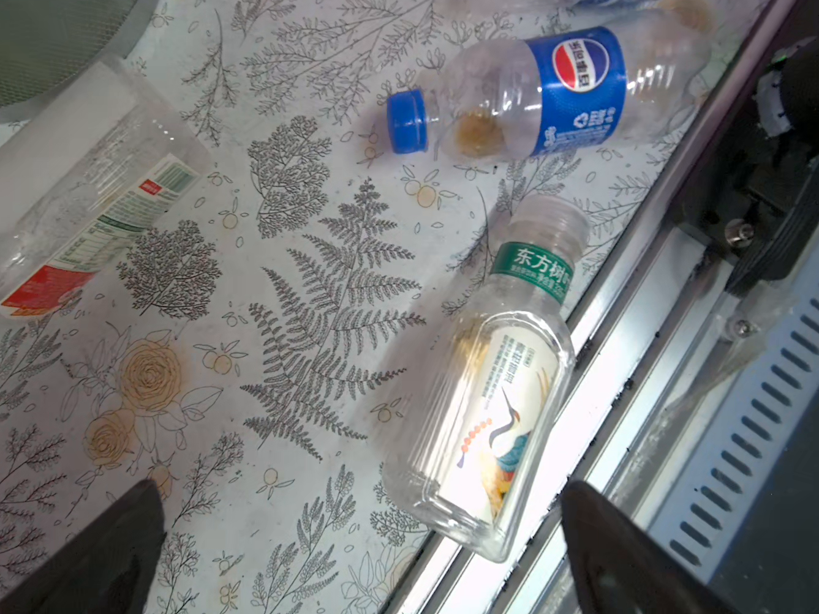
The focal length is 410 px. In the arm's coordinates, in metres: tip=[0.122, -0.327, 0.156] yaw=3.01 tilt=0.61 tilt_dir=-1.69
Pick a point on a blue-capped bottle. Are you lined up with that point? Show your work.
Blue-capped bottle: pixel (596, 86)
Going straight down, the gripper lands at: (371, 395)
Error right in the image ≈ 0.114 m
Error up in the image ≈ 0.147 m
Image right, in the arm's axes = (cos(yaw), sin(yaw)) = (cos(3.01), sin(3.01)) = (-0.991, 0.131)
Image up, in the arm's axes = (-sin(yaw), cos(yaw)) = (-0.131, -0.991)
Move = error right × image right + error up × image up = 0.114 × (-0.991, 0.131) + 0.147 × (-0.131, -0.991) = (-0.132, -0.131) m
Target = tip + move = (0.122, -0.327) + (-0.132, -0.131) = (-0.010, -0.458) m
Distance to move = √((-0.132)² + (-0.131)²) = 0.186 m
Lined up (within 0.02 m)? 0.186 ≥ 0.02, so no
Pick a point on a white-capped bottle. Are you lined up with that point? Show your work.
White-capped bottle: pixel (57, 202)
Going straight down, the gripper lands at: (371, 395)
Error right in the image ≈ -0.152 m
Error up in the image ≈ 0.095 m
Image right, in the arm's axes = (cos(yaw), sin(yaw)) = (cos(3.01), sin(3.01)) = (-0.991, 0.131)
Image up, in the arm's axes = (-sin(yaw), cos(yaw)) = (-0.131, -0.991)
Move = error right × image right + error up × image up = -0.152 × (-0.991, 0.131) + 0.095 × (-0.131, -0.991) = (0.138, -0.114) m
Target = tip + move = (0.122, -0.327) + (0.138, -0.114) = (0.260, -0.441) m
Distance to move = √(0.138² + (-0.114)²) = 0.179 m
Lined up (within 0.02 m)? 0.179 ≥ 0.02, so no
